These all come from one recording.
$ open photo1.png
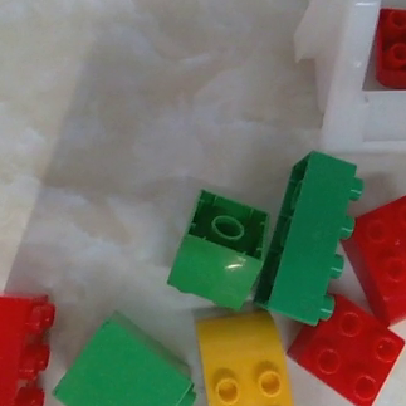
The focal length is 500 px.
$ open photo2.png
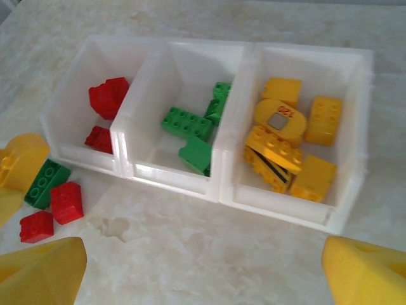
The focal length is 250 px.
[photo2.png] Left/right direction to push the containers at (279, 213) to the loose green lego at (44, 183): left.
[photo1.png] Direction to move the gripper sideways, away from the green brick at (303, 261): left.
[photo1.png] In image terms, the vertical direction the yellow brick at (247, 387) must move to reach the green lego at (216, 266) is up.
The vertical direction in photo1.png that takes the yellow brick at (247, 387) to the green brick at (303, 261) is up.
